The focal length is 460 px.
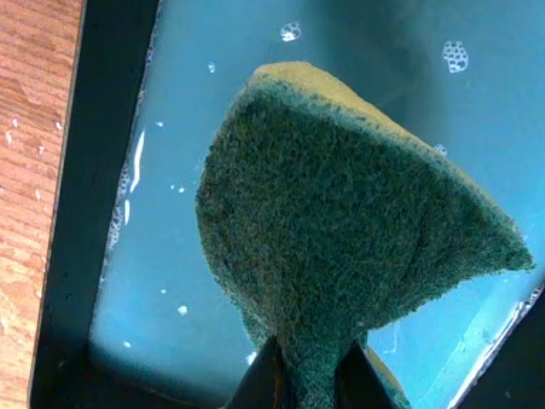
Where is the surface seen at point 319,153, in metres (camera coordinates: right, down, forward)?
(0.009, -0.009, 0.082)

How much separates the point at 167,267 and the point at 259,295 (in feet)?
0.40

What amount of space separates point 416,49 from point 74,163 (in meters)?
0.12

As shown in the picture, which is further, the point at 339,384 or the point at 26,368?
the point at 26,368

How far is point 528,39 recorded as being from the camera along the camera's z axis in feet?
0.47

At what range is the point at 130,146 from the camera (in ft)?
0.59

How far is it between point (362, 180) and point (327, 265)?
0.02 meters

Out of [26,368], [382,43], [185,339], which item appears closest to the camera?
[382,43]

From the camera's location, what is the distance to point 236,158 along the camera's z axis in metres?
0.09

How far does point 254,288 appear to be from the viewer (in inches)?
3.52

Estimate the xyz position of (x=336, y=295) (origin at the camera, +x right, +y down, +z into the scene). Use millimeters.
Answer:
(12, 16, 83)

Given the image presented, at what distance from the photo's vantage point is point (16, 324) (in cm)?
23.1

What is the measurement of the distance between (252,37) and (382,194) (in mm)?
95

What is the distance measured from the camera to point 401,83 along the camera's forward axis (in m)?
0.15

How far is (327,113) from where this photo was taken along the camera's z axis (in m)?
0.08

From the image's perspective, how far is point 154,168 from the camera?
18.2cm

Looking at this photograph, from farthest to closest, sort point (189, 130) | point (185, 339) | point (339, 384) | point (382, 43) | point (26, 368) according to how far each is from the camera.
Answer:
point (26, 368) → point (185, 339) → point (189, 130) → point (382, 43) → point (339, 384)

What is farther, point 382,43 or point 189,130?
point 189,130

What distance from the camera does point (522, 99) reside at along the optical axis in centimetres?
15.1

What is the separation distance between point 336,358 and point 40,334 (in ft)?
0.46

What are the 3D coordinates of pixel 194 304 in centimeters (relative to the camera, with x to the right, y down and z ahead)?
(-3.4, 4.4, 20.9)

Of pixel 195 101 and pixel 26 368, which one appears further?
pixel 26 368

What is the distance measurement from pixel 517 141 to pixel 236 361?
0.15 metres
